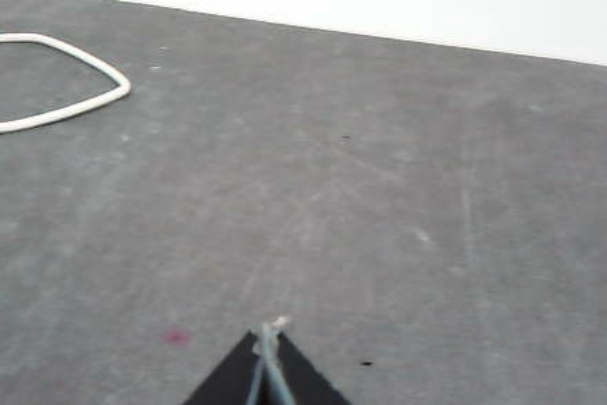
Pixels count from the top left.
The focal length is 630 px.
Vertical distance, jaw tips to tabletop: 0.116 m
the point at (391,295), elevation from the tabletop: 0.000 m
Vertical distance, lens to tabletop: 0.211 m
